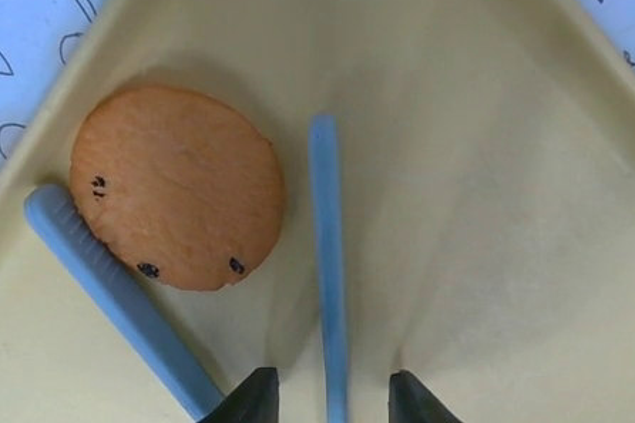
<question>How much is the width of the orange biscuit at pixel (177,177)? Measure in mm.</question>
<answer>42</answer>
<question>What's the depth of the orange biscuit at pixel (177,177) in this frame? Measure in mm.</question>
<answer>119</answer>
